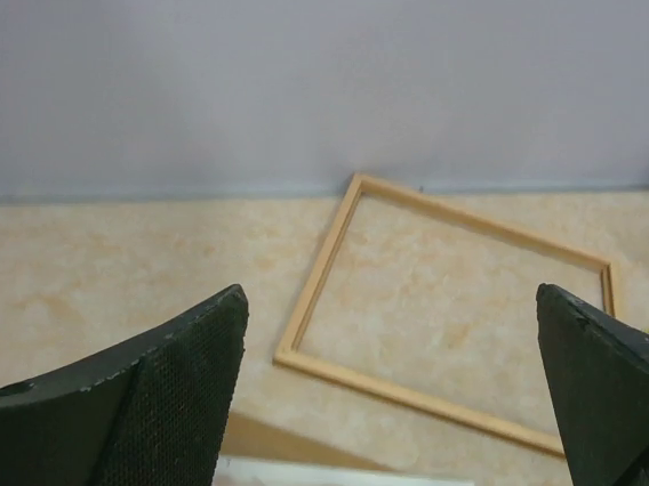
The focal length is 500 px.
Input: depth from camera for point [600, 69]
A rough figure will do.
Output: It's roughly 27 inches from the lens.
Input: Estimate how far from the lens point [413, 72] is. A rough figure will do.
Output: Maybe 25 inches.
Input: what is distance of point [400, 350] to the camera
A rough figure will do.
Output: The camera is 24 inches from point [400, 350].
Input: Determine whether point [478, 126] is located at a distance greater than 10 inches from the camera.
Output: Yes
Input: Point [523, 213] is how far from the camera? A rough figure will do.
Output: Maybe 31 inches.
Input: Kindly provide the distance between point [523, 213] and point [187, 161]. A rough figure will do.
Output: Roughly 21 inches.
Input: From the viewpoint of this shot, is point [187, 161] under 70 inches away?
Output: Yes
Input: Distance from point [418, 79] to point [400, 350]? A rough figure will do.
Output: About 14 inches, straight-line.
